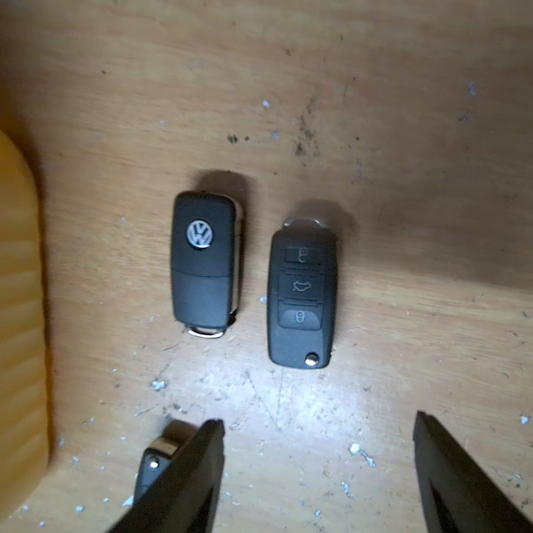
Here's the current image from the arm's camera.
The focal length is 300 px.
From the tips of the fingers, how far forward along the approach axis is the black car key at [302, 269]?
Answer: It's 58 mm.
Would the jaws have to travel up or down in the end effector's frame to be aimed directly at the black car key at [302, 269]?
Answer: The gripper should go up.
